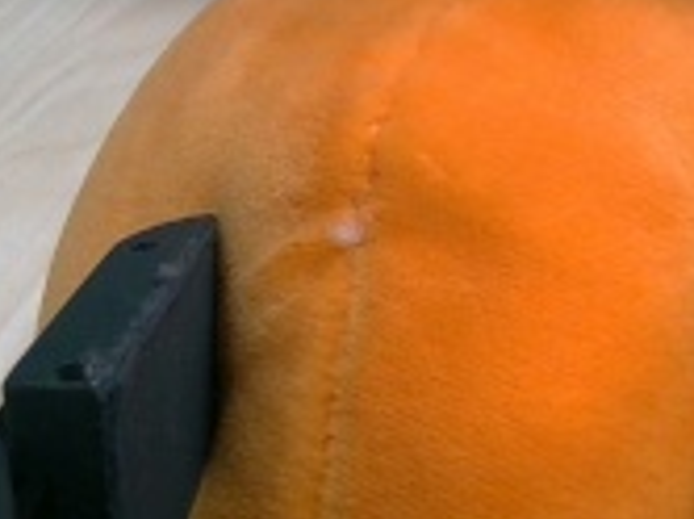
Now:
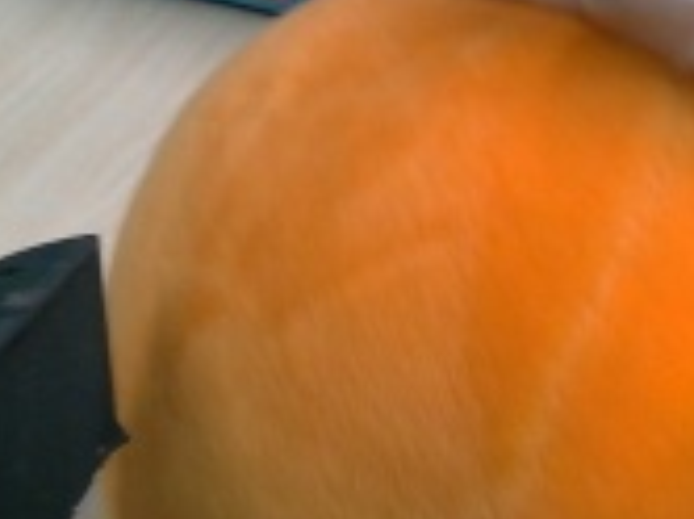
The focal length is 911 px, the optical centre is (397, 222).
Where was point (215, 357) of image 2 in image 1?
moved
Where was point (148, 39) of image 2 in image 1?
out of view
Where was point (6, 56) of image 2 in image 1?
out of view
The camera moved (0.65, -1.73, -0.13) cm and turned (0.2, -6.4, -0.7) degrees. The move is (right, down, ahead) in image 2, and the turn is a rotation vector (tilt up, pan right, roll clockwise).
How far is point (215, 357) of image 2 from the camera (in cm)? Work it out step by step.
Match in image 1: it moved, so can't triangulate
Depth ≈ 8.8 cm
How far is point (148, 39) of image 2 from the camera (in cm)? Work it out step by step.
Match in image 1: out of view, so can't triangulate
Depth ≈ 27.0 cm
